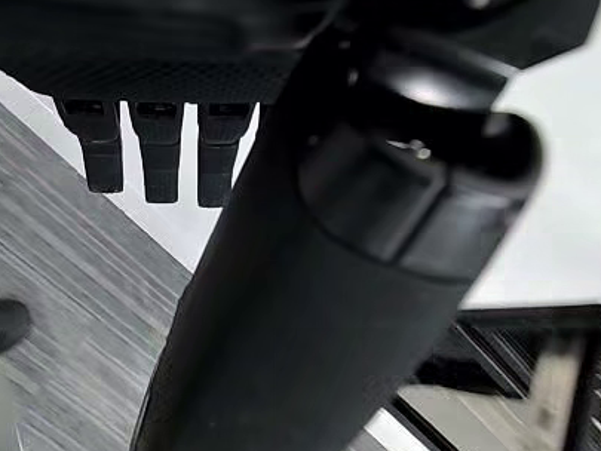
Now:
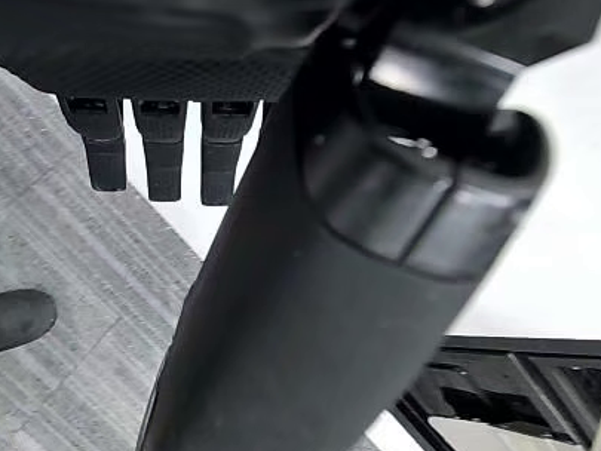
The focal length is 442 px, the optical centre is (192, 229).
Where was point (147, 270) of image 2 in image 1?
[118, 270]
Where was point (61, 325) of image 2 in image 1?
[37, 331]
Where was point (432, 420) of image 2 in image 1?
[400, 390]
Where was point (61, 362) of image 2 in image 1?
[41, 367]
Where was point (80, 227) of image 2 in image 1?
[47, 234]
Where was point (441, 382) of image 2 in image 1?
hidden
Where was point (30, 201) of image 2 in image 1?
out of view
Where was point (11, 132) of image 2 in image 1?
out of view
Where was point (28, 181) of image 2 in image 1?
out of view
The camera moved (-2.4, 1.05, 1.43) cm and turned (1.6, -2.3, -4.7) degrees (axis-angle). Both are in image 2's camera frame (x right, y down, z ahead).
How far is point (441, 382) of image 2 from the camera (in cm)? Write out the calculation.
Match in image 1: hidden, so can't triangulate
Estimated depth ≈ 51.0 cm
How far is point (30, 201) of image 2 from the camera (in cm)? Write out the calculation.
Match in image 1: out of view, so can't triangulate
Estimated depth ≈ 58.9 cm
